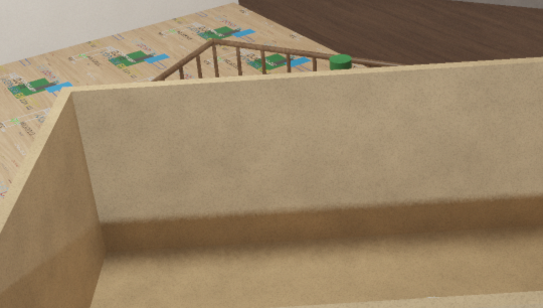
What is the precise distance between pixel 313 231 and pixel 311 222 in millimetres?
12

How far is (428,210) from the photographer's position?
0.95 meters

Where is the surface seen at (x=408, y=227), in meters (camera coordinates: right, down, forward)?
(0.167, 0.090, 0.967)

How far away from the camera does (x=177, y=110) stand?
2.914 ft

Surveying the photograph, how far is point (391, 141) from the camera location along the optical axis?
35.75 inches

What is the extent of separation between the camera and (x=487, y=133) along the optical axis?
90.3 cm

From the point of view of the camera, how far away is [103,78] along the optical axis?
4.775 feet

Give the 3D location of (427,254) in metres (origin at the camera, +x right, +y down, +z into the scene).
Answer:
(0.184, 0.117, 0.933)

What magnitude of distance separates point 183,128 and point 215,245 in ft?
0.54

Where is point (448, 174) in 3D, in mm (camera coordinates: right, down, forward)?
(208, 24, 930)

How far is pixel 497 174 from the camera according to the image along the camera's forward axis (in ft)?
3.05

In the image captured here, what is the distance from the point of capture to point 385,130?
2.956ft

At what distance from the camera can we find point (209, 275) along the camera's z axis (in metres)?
0.93

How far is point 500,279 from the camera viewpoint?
88.4 centimetres
